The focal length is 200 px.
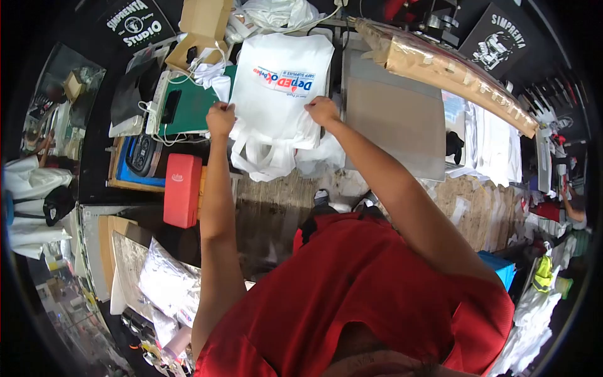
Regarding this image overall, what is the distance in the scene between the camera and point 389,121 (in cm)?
53.7

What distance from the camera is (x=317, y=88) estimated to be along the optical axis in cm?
58.1

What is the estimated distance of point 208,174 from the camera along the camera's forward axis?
403 mm

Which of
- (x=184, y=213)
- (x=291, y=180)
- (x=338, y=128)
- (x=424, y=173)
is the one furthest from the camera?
(x=291, y=180)

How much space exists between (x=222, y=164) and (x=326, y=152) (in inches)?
43.25

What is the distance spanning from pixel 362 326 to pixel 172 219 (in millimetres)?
1069

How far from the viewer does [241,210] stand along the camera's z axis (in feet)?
4.801

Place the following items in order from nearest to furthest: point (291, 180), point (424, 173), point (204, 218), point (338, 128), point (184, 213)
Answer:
point (204, 218) → point (338, 128) → point (424, 173) → point (184, 213) → point (291, 180)

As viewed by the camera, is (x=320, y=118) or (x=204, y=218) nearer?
(x=204, y=218)

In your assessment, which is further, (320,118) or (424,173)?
(424,173)

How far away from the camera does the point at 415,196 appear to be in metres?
0.277

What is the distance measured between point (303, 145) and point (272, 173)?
0.140m

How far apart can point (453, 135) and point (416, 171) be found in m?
0.345

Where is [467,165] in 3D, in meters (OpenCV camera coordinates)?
(0.784, -0.090, 0.668)

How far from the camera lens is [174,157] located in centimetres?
91.9

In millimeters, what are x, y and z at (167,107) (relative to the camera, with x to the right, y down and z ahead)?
(-634, -361, 703)

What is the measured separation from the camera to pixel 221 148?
0.426 m

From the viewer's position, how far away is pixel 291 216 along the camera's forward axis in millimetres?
1448

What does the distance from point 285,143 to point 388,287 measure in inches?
20.32

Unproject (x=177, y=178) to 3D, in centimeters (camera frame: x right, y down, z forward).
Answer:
(-68.1, -3.2, 90.6)

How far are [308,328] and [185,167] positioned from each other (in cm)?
101.2

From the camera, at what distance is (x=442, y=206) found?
4.607ft
